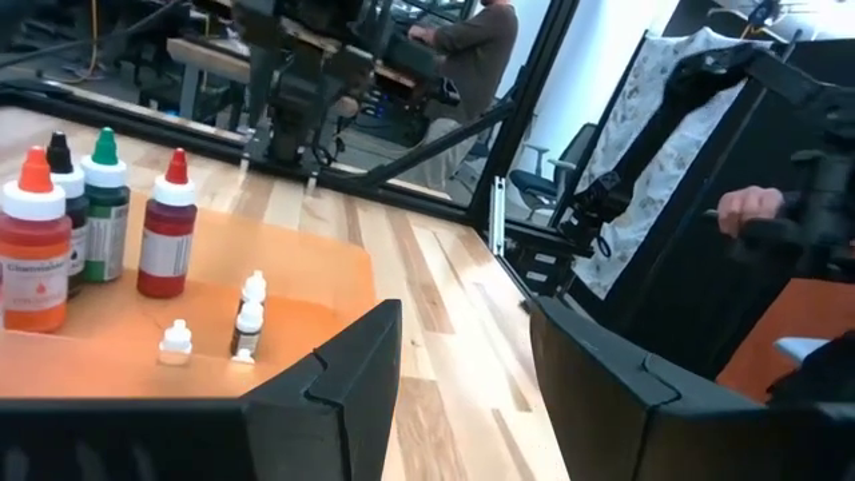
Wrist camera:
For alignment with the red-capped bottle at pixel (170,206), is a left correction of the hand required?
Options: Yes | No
Yes
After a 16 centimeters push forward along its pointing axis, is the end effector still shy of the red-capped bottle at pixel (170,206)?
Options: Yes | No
Yes
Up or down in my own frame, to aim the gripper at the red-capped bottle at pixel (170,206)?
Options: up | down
down
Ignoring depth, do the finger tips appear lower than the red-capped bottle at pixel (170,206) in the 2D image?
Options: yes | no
yes
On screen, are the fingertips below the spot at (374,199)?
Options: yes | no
yes
